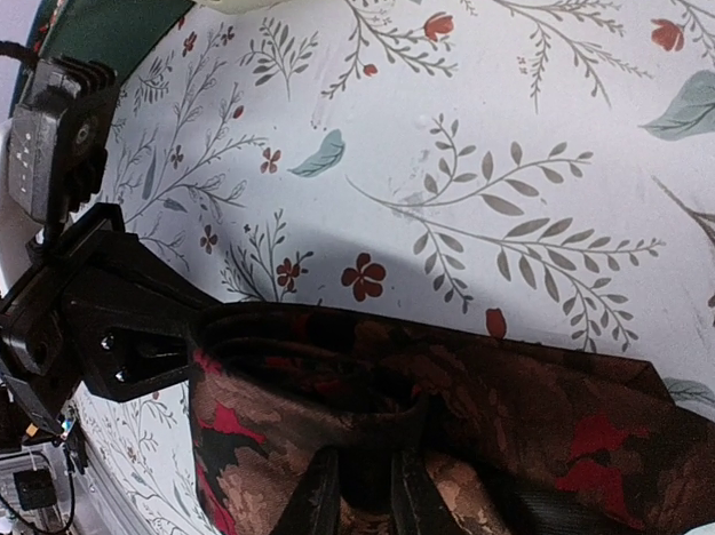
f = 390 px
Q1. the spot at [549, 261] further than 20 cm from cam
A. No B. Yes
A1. A

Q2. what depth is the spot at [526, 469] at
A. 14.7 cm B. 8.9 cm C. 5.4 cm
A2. B

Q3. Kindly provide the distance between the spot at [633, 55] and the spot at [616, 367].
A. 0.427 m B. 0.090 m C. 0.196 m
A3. B

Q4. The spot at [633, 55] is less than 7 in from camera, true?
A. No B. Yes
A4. B

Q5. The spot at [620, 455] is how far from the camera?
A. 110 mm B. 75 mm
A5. B

